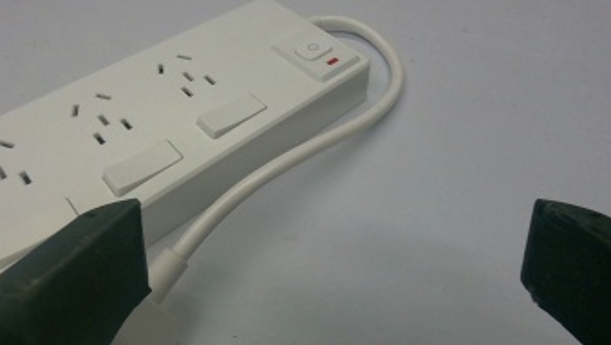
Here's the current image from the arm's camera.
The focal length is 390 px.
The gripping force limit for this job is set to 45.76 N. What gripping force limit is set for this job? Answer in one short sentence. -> The gripping force limit is 45.76 N.
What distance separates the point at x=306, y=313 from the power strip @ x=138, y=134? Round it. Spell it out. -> ten centimetres
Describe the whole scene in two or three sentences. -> A white multi-socket power strip with rocker switches and a small red indicator sits on the left side of a plain, pale surface. Its white cord loops around from the far end and runs back along its side. Two dark gripper fingers reach in from the lower left and lower right.
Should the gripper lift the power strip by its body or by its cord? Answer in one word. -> Body
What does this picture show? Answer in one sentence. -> A white power strip with its cord lies on a plain pale surface, with two dark gripper fingers at the lower edges of the view.
